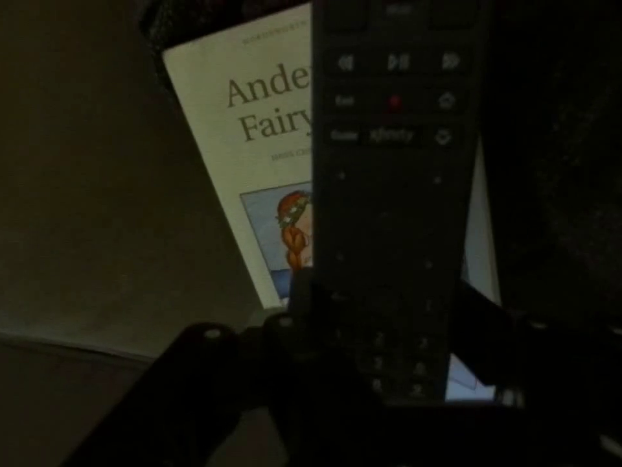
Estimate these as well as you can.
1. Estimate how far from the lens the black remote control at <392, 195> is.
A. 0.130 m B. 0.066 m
A
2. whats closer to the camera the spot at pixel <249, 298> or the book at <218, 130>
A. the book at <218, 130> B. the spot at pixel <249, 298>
A
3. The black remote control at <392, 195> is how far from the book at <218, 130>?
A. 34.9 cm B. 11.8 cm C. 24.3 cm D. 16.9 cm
B
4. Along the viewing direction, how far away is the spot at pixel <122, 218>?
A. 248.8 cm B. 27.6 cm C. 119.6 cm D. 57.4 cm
B
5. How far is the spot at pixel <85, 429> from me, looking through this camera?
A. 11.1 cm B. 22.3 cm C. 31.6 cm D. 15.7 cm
C
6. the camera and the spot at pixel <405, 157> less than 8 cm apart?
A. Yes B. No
B
